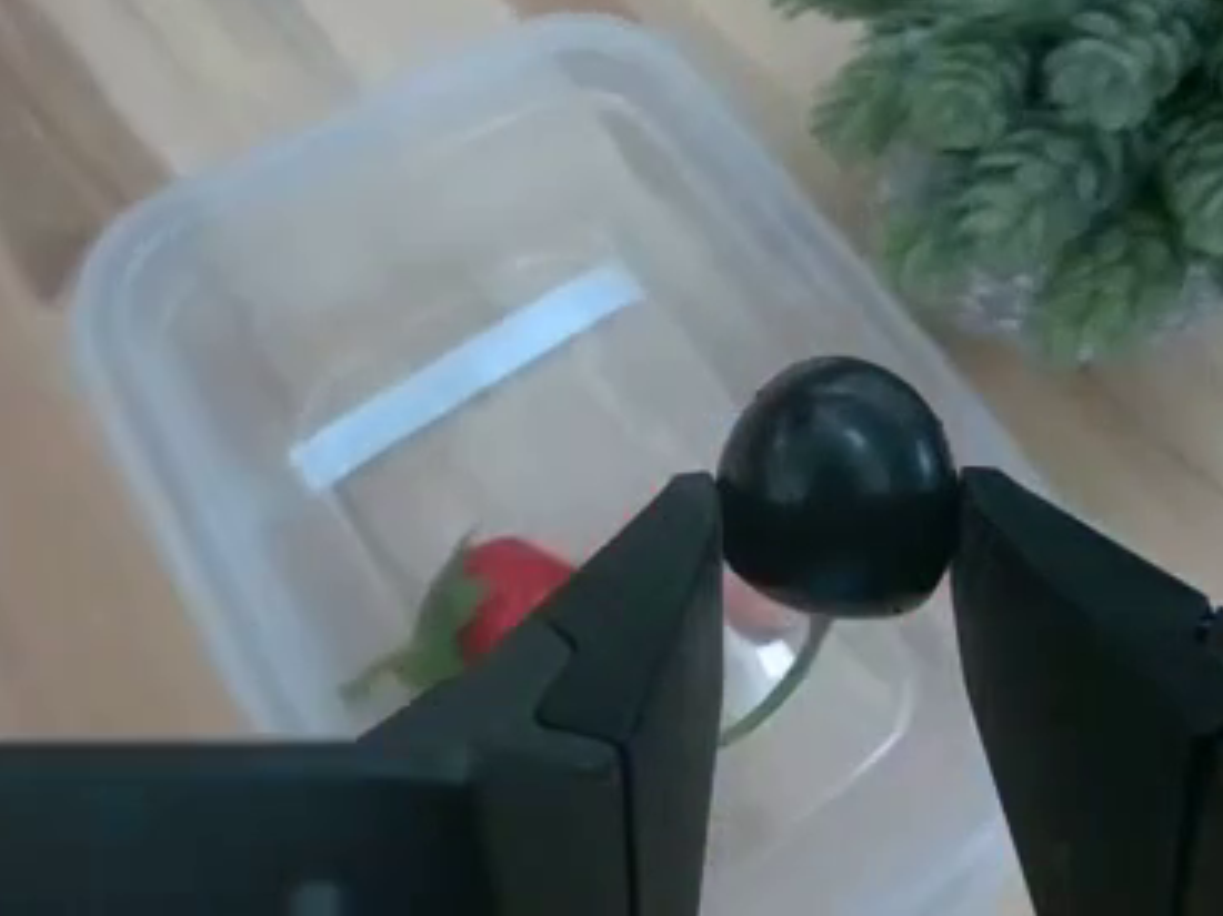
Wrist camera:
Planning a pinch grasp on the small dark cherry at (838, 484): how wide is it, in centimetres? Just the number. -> 2.3
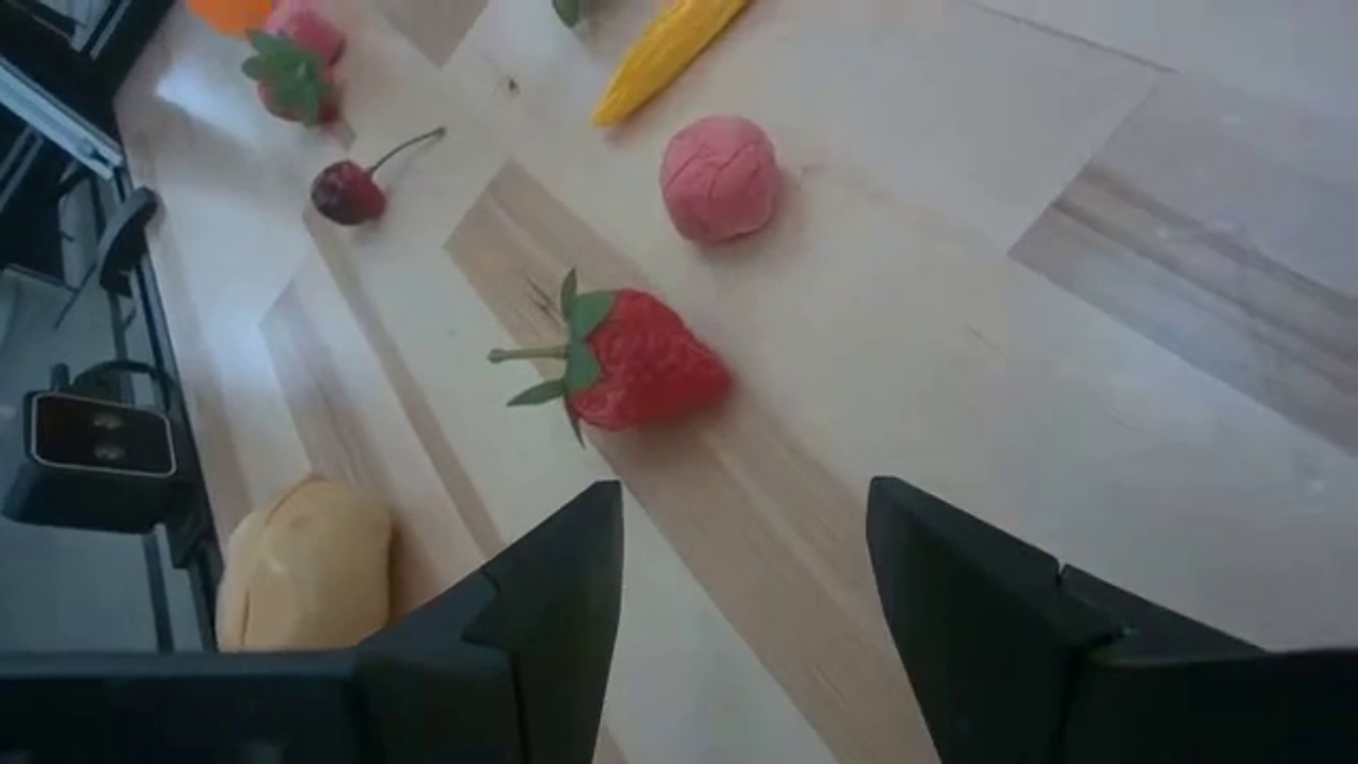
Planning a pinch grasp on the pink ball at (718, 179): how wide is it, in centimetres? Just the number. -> 2.7
